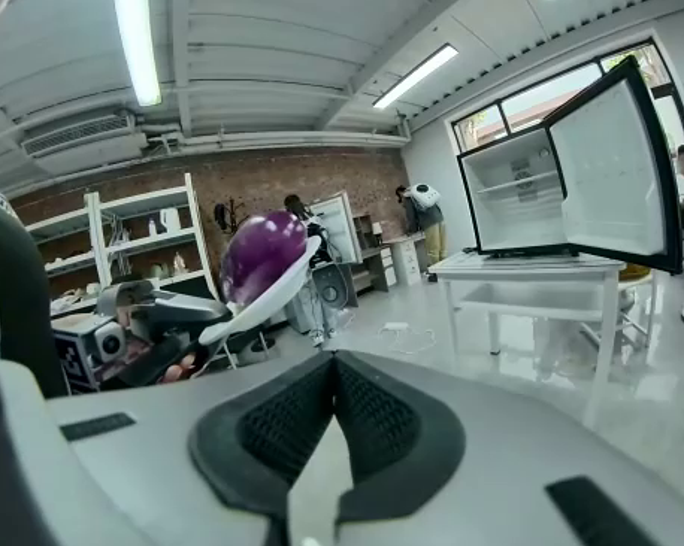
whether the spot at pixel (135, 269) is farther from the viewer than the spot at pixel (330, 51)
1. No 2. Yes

2

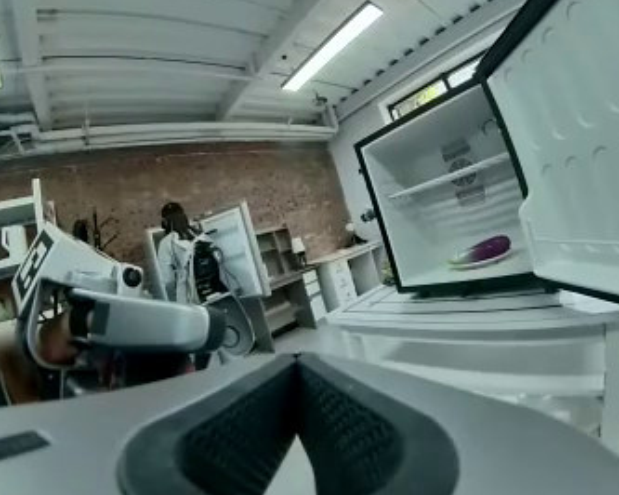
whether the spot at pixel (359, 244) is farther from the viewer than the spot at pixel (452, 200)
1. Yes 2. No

1

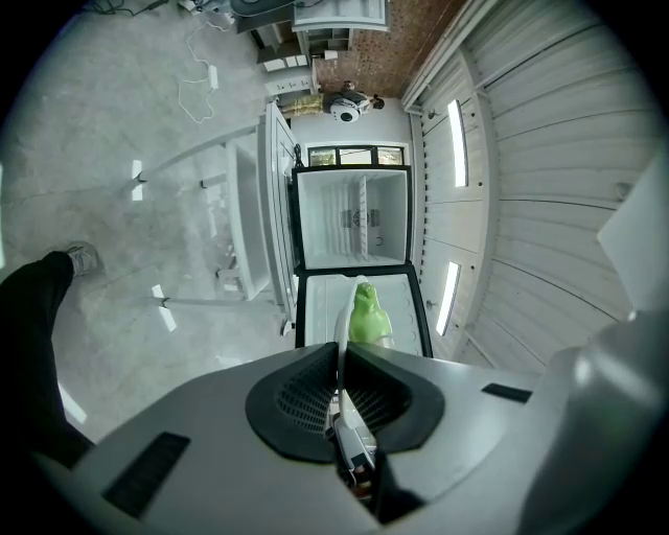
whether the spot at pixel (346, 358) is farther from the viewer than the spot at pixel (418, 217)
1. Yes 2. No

2

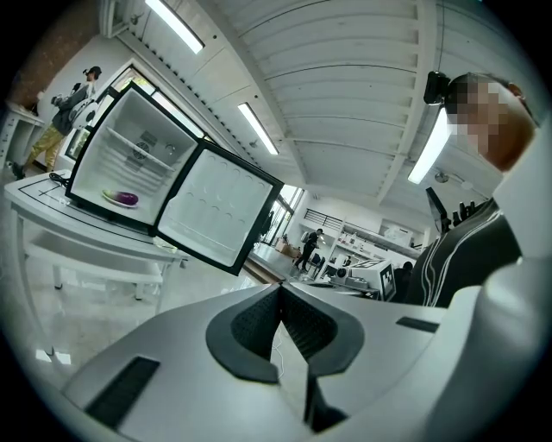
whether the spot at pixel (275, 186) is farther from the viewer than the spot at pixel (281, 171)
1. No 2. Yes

1

